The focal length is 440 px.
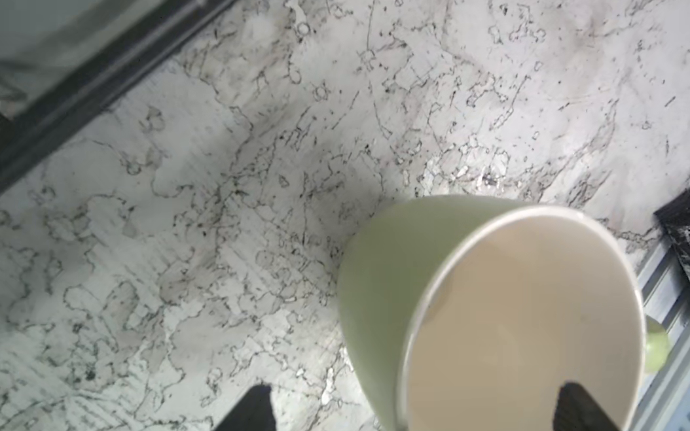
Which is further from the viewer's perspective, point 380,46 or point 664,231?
point 664,231

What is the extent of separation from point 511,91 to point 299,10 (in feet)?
0.375

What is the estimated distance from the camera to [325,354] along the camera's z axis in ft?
0.682

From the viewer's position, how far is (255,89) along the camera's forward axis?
18.3 centimetres

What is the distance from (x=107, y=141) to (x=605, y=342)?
0.612ft

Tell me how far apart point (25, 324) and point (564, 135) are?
0.251 m

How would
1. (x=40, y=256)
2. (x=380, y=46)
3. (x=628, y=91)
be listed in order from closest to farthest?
(x=40, y=256) < (x=380, y=46) < (x=628, y=91)

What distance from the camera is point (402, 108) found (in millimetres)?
202

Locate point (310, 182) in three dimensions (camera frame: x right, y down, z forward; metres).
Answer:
(-0.013, -0.014, 0.195)

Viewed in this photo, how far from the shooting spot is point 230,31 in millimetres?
177

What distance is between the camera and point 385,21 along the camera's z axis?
0.636 ft

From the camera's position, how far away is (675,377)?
0.277 m

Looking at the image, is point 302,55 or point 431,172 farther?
point 431,172

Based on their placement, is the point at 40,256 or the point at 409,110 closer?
the point at 40,256

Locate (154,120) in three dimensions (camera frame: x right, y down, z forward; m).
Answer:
(-0.071, -0.035, 0.176)

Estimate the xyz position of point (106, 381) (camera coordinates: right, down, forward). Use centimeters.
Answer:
(-8.6, 5.6, 18.5)

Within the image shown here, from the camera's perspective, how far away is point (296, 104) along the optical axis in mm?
189

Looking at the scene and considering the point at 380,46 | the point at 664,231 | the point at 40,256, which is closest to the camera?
the point at 40,256

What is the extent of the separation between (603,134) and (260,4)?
0.658ft

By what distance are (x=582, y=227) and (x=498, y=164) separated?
113 millimetres

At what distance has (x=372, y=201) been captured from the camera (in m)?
0.204

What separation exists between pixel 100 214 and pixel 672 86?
0.317m

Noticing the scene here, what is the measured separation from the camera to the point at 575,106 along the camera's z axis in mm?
230
